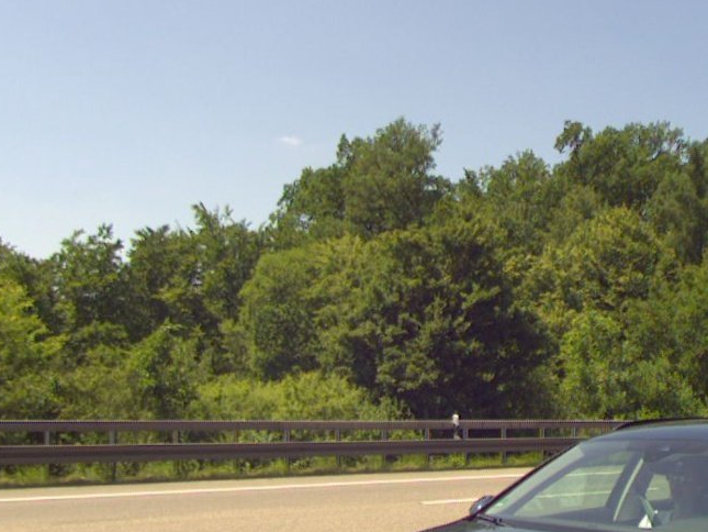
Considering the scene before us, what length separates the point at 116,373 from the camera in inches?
1004

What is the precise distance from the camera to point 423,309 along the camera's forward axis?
3302cm

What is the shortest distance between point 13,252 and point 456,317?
54.9m

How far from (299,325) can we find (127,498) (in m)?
53.3

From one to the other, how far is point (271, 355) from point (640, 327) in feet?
105

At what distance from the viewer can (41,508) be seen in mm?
14619

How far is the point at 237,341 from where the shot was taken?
76.8 meters

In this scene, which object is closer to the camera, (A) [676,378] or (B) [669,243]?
(A) [676,378]

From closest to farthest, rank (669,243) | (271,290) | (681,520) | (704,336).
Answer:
(681,520) < (704,336) < (669,243) < (271,290)

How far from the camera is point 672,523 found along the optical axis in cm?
439

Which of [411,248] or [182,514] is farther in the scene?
[411,248]

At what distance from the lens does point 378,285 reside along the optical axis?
110ft

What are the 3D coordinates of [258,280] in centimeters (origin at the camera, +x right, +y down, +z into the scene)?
(-668, 107, 7752)

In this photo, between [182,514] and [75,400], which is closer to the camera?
[182,514]

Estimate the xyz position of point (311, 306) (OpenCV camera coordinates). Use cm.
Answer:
(-294, 276, 7695)

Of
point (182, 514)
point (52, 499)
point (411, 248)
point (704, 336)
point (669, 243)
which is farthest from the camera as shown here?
point (669, 243)

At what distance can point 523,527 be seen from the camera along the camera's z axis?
455 cm

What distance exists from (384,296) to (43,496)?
59.2 feet

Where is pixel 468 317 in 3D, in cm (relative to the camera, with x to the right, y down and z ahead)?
(359, 157, 3404)

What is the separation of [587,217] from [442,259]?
100ft

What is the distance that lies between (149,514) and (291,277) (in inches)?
2479

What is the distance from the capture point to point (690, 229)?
2555 inches

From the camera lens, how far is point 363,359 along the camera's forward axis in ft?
111
